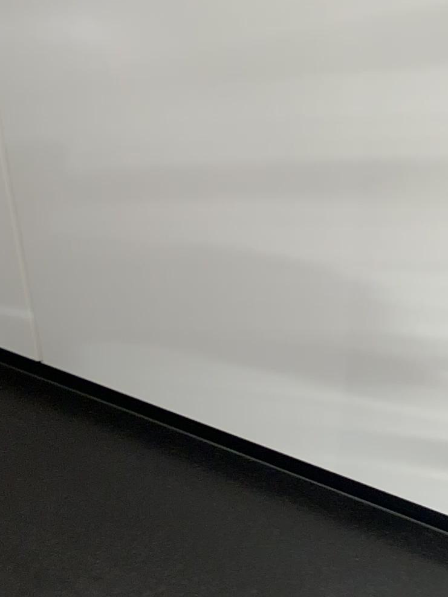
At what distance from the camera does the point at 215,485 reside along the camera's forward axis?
196 centimetres

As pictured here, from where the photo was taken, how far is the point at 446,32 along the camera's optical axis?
1.30 m

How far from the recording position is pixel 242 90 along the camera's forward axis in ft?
5.00

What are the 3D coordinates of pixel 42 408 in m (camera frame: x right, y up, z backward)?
(-0.41, -0.25, -2.17)

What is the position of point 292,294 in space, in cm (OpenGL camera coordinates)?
(12, 1, -169)

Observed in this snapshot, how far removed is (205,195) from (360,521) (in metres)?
0.71

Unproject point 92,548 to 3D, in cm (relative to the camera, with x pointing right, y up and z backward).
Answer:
(-25, -47, -182)

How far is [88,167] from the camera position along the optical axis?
5.84 ft

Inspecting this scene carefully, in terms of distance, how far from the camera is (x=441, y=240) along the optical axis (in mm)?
1477

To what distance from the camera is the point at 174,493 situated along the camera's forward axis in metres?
1.94

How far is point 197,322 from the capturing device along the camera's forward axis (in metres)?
1.85

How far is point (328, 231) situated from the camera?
5.19 feet

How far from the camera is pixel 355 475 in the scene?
6.10 feet
